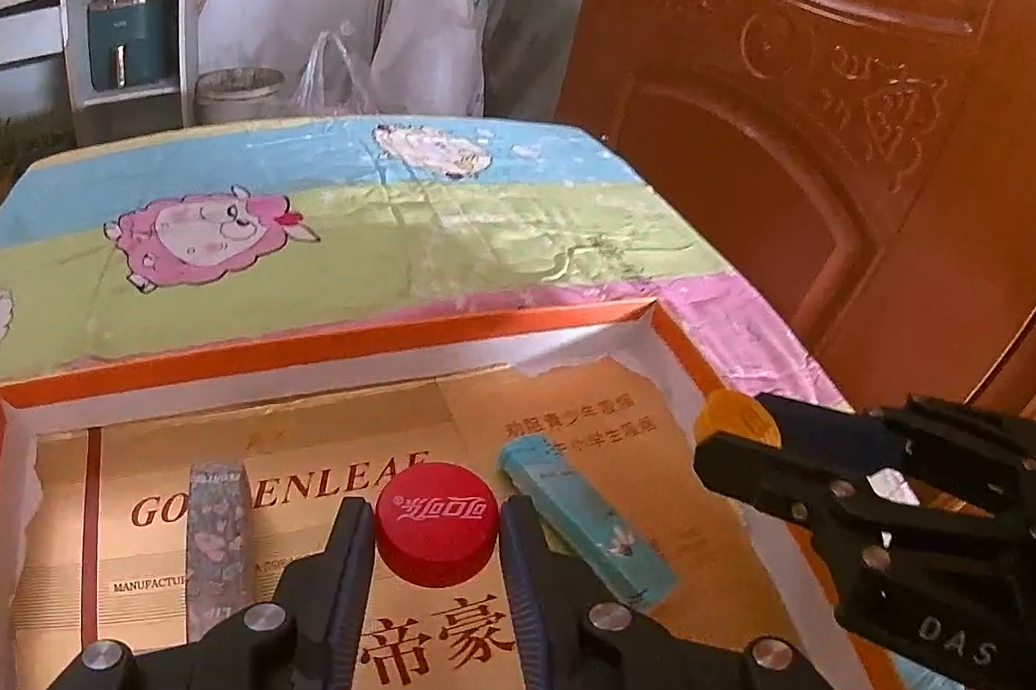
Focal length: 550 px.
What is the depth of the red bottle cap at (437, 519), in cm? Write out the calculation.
Real size ≈ 3.0 cm
Edge pixels: (437, 462), (437, 587)
Size in the image = 587 - 462 = 125 px
Distance from the camera = focal length × real size / size in the image = 550 × 3.0 / 125 = 13.2 cm
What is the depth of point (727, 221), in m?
0.63
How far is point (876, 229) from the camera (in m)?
0.43
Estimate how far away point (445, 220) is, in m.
0.34
